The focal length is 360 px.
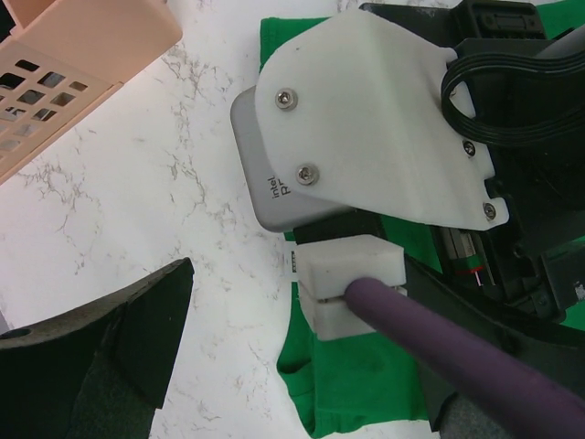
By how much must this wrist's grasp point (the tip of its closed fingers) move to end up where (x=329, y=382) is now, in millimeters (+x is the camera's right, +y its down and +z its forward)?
(24, 96, 102)

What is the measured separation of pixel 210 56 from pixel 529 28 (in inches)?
8.31

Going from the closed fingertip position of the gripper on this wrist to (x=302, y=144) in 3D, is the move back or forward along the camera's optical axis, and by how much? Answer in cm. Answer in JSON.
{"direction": "back", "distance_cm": 5.8}

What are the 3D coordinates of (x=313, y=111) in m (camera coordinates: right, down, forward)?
(0.004, -0.028, 0.090)

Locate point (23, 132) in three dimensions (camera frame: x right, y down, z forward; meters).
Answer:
(-0.215, -0.069, 0.278)

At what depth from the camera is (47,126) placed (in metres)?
0.287

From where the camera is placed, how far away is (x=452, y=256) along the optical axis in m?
0.127

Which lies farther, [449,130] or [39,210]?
[39,210]

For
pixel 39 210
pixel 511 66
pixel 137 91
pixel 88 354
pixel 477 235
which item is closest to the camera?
pixel 88 354

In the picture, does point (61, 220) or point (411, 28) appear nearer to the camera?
point (411, 28)

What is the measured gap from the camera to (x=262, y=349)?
0.280m

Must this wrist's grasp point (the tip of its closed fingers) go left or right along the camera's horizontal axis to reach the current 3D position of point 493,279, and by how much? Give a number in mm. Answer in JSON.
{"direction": "right", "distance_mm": 69}

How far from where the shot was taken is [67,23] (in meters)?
0.212

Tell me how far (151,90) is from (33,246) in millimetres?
177

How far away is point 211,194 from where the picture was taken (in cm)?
28.1

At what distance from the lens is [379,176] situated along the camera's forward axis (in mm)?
87

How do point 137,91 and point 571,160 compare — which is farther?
point 137,91

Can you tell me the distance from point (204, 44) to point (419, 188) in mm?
249

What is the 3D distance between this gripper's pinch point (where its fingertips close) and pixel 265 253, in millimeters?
128

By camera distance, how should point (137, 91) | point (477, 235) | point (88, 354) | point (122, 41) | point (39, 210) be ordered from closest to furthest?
point (88, 354)
point (477, 235)
point (122, 41)
point (137, 91)
point (39, 210)

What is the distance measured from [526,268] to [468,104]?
2.32 inches

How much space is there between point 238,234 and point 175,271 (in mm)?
150

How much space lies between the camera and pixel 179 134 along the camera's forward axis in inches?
11.16

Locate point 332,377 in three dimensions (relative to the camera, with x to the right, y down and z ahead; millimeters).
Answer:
(24, 110, 251)

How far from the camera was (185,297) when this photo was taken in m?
0.138

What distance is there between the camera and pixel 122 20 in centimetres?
23.2

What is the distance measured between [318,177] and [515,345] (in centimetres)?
5.6
